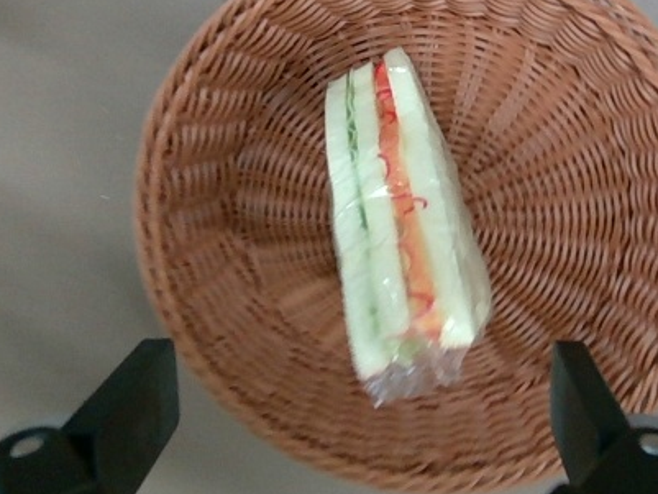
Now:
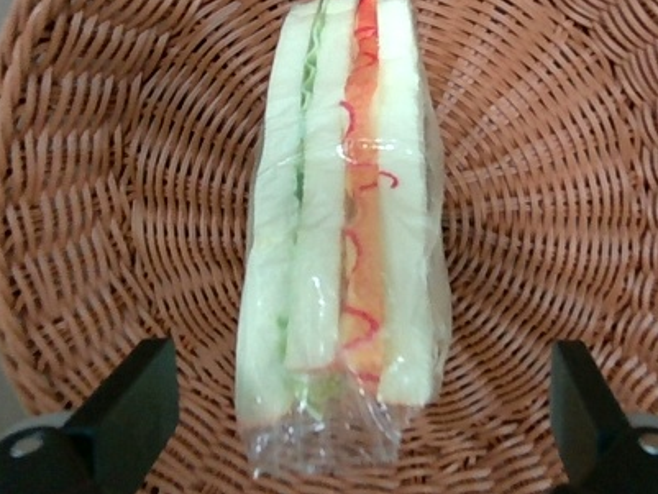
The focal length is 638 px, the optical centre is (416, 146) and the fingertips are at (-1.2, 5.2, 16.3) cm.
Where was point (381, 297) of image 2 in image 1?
[430, 283]
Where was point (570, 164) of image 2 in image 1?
[558, 149]
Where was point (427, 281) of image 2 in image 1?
[458, 266]
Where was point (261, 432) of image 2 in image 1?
[375, 379]
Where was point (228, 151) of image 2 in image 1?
[308, 194]
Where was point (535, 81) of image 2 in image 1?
[518, 94]
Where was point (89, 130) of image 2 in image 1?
[208, 202]
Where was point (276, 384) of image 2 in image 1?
[377, 350]
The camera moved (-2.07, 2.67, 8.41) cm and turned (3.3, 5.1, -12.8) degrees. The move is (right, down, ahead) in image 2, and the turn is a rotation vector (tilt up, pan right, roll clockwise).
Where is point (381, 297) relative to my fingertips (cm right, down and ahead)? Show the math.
Same point in image 1: (430, 283)
Lens distortion: small
With the camera's turn undone = (430, 283) rotated by (-3.3, -5.1, 12.8) degrees = (338, 316)
Disparity in x = 338 - 381 = -43 px
Pixels from centre = 338 - 416 = -78 px
Depth = (focal length * move right - pixels from centre * move ahead) / disparity = (638 * (-2.07) - (-78) * 8.41) / (-43) = (-1320.66 - (-655.98)) / (-43) = -664.68 / (-43) = 15.5 cm
Right of the camera = (x - centre x) * depth / focal length = (381 - 416) * 15.5 / 638 = -0.9 cm
Down from the camera = (y - centre y) * depth / focal length = (297 - 146) * 15.5 / 638 = 3.7 cm
Offset = (right, down, depth) - fingertips = (-0.9, 3.7, 15.5) - (-1.2, 5.2, 16.3) = (0.3, -1.5, -0.8) cm
Would the fingertips close on that exact spot? maybe
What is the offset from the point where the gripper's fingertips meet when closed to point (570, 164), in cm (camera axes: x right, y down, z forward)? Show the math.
Same point in image 1: (558, 149)
Lens distortion: small
With the camera's turn undone = (558, 149) rotated by (-3.3, -5.1, 12.8) degrees = (492, 210)
Disparity in x = 492 - 570 = -78 px
Pixels from centre = 492 - 416 = 76 px
Depth = (focal length * move right - pixels from centre * move ahead) / disparity = (638 * (-2.07) - 76 * 8.41) / (-78) = (-1320.66 - 639.16) / (-78) = -1959.82 / (-78) = 25.1 cm
Right of the camera = (x - centre x) * depth / focal length = (570 - 416) * 25.1 / 638 = 6.1 cm
Down from the camera = (y - centre y) * depth / focal length = (164 - 146) * 25.1 / 638 = 0.7 cm
Offset = (right, down, depth) - fingertips = (6.1, 0.7, 25.1) - (-1.2, 5.2, 16.3) = (7.3, -4.5, 8.8) cm
Would the fingertips close on that exact spot? no
